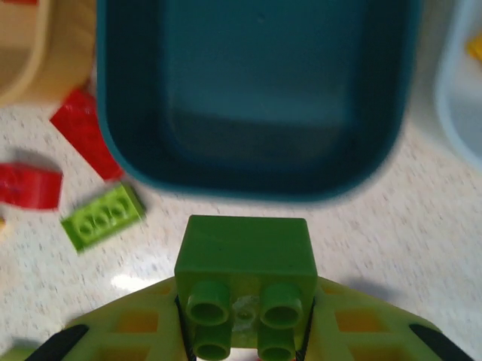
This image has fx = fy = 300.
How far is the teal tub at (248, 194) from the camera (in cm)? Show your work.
True size: about 16.2 cm
Opposite edges: (97, 101), (407, 101)
Size in the image = 407 - 97 = 310 px
Distance from the camera = focal length * true size / size in the image = 300 * 16.2 / 310 = 15.7 cm
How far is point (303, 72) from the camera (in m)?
0.207
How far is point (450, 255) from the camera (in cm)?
21.3
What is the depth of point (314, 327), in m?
0.062
